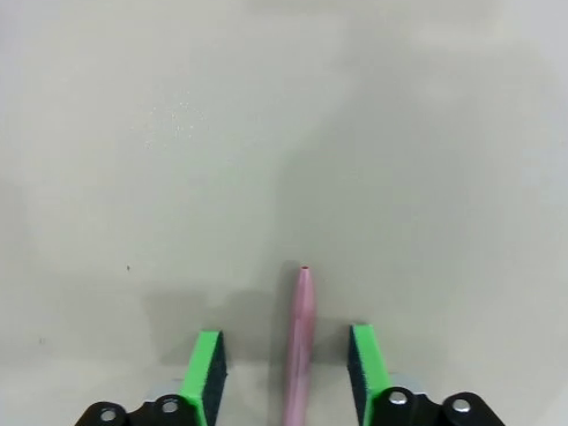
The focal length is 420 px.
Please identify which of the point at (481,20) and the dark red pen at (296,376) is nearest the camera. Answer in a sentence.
The point at (481,20) sits closer.
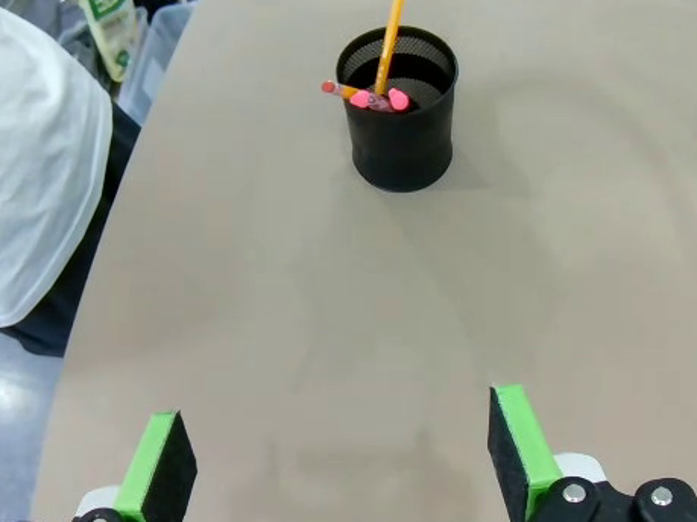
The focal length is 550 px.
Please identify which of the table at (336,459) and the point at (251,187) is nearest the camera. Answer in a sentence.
The table at (336,459) sits closer.
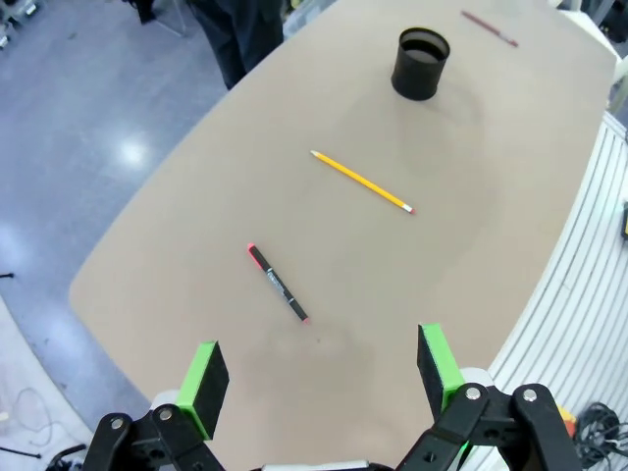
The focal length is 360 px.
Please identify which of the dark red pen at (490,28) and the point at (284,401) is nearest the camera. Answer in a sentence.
The point at (284,401) sits closer.
